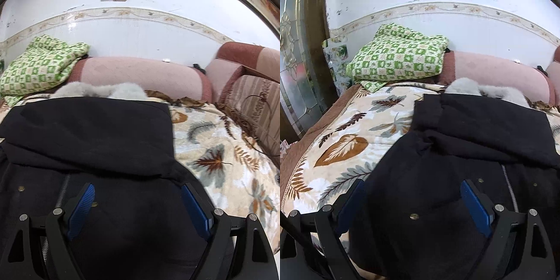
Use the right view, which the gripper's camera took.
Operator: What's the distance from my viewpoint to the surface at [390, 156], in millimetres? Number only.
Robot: 249
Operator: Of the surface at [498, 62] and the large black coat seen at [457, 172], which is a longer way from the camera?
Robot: surface at [498, 62]
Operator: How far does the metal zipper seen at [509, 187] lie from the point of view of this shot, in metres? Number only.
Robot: 0.206
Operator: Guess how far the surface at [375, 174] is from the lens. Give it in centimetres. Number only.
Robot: 21.1
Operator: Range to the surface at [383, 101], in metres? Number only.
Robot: 0.545
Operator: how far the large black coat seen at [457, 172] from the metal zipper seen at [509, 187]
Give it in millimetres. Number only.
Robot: 117
